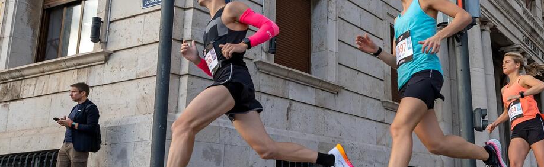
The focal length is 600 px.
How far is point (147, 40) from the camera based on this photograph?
8603 mm

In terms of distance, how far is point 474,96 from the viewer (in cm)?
1395

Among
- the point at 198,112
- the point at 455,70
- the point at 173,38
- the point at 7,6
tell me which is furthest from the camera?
the point at 455,70

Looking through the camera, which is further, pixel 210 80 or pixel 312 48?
pixel 312 48

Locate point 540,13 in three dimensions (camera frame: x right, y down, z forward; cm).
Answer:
(1097, -288, 2333)

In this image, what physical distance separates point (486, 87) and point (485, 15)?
6.67ft

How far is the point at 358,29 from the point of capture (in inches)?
460

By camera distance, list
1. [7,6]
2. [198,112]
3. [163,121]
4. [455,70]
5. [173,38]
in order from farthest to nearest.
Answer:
[455,70] > [7,6] > [173,38] > [163,121] > [198,112]

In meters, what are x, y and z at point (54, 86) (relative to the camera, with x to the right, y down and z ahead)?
(-3.11, 0.05, 9.48)

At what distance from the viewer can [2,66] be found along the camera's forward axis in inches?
406

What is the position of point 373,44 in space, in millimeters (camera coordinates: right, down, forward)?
(749, -291, 4373)

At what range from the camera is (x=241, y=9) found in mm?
4813

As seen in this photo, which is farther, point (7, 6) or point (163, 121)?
point (7, 6)

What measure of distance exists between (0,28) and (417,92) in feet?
28.6

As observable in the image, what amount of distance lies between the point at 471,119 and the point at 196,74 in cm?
370

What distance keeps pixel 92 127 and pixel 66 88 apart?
1.70m

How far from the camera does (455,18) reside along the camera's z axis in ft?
13.5

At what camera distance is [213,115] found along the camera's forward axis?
4505 mm

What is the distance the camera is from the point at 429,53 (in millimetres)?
3993

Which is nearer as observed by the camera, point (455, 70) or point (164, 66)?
point (164, 66)

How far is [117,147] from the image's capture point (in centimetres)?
823

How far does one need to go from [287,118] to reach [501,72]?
13368 mm

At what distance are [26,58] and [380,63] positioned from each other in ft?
20.4
